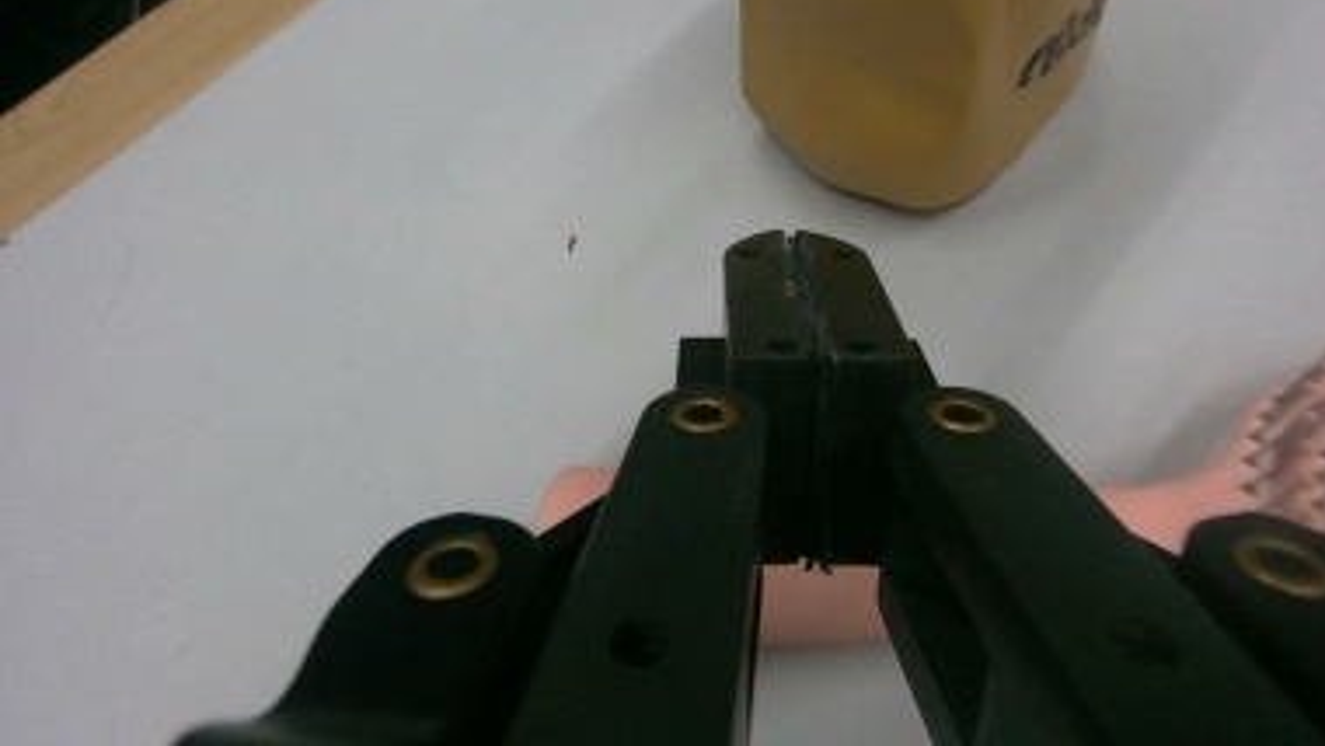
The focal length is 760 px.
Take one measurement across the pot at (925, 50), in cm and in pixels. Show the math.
Real size ≈ 7.1 cm
Edge pixels: (740, 61), (1086, 61)
Size in pixels = 1086 - 740 = 346 px
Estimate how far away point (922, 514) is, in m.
0.071
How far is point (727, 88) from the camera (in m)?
0.198
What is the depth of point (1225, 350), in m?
0.144
